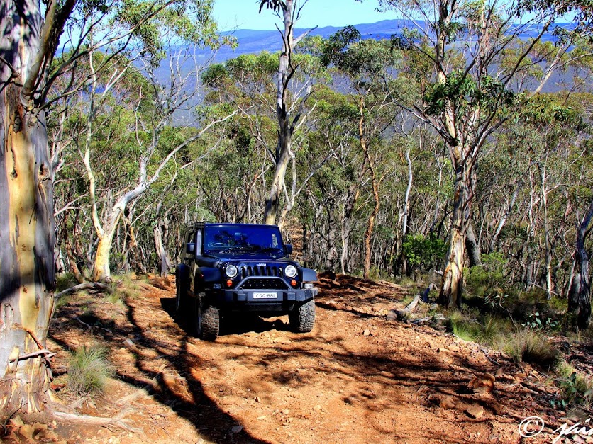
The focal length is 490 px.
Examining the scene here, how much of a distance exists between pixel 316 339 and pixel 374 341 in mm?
889

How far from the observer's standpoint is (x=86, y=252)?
28588mm

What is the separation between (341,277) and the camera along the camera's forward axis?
14953 millimetres

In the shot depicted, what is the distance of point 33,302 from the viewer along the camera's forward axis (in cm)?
384

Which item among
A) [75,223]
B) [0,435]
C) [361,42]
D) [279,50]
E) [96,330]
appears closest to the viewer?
[0,435]

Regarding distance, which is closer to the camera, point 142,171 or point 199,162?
point 142,171

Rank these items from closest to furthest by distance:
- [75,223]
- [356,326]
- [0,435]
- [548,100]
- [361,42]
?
[0,435] → [356,326] → [548,100] → [361,42] → [75,223]

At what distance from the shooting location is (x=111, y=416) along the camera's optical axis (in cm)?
427

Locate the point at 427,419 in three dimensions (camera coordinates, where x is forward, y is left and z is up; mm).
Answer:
(4763, -1261, -1909)

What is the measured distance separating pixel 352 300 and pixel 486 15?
737 centimetres

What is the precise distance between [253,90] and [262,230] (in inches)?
680

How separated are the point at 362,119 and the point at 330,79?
2.08 m

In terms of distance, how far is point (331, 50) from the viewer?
17.2 metres

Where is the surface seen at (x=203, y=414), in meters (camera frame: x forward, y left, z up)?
(4.77, 0.91, -1.88)

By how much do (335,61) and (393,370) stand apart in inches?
534

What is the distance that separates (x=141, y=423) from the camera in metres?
4.28

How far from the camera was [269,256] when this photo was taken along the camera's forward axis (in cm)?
775

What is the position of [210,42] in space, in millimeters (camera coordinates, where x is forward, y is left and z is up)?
(16175, 2845, 5918)

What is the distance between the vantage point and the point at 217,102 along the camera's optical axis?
24970 millimetres

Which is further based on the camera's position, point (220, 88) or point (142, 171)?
point (220, 88)

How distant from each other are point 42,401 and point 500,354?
18.8 feet

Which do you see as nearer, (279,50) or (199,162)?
(279,50)

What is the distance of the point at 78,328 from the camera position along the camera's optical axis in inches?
284
